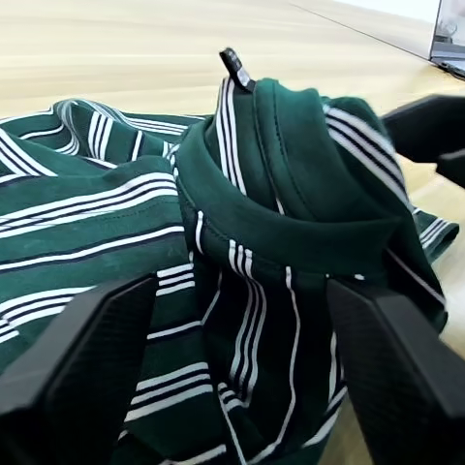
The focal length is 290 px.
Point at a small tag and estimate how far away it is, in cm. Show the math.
Location: (236, 70)
Edge pixels: (223, 50), (251, 91)
Apparent size = sqrt((251 - 223)**2 + (91 - 50)**2) = 50 px
Real size ~ 1.8 cm
Distance from the camera = focal length * real size / apparent size = 290 * 1.8 / 50 = 10.4 cm
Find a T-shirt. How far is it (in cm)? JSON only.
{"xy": [263, 198], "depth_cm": 10.9}
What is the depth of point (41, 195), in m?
0.124
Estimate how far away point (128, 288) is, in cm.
8.0
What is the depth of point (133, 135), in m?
0.157
